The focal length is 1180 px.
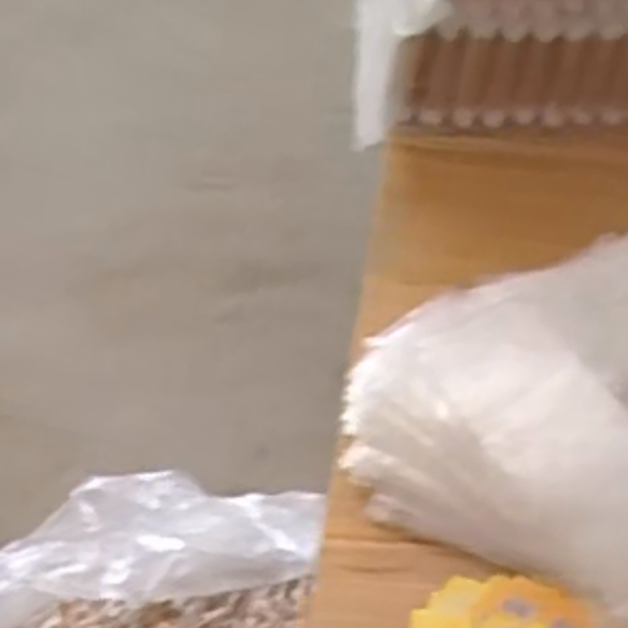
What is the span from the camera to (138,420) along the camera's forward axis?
105.0cm

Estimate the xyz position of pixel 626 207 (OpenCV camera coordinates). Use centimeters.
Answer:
(15.9, -5.5, 59.6)

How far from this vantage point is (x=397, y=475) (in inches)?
19.26

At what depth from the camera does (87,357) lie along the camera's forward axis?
1106 mm

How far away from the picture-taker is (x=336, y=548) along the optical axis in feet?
1.60

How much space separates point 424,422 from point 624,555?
9.9 centimetres

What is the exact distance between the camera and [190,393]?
1.07 meters

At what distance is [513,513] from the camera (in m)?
0.47

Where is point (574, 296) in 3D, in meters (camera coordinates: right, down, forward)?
(0.118, -0.008, 0.532)

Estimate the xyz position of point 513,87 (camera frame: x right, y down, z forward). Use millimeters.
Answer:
(102, -115, 609)

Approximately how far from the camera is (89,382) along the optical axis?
1079mm

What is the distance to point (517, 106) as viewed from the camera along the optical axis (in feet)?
2.03

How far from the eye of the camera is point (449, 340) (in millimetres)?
516

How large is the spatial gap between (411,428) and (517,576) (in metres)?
0.07
